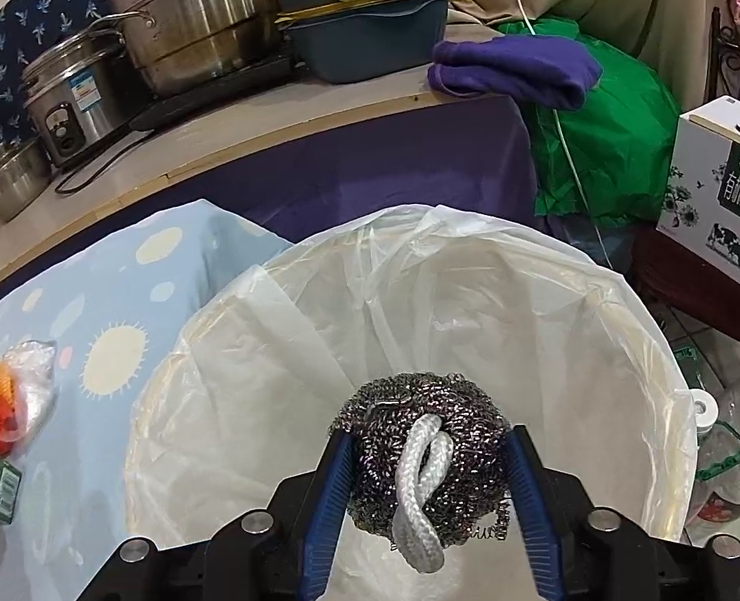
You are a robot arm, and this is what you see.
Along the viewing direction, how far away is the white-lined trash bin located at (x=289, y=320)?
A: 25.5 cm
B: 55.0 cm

A

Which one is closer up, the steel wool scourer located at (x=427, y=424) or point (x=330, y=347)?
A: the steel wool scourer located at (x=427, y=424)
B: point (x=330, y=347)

A

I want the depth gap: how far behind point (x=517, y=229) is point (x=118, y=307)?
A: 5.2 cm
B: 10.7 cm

B

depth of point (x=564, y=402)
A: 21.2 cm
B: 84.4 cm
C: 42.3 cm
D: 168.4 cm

A

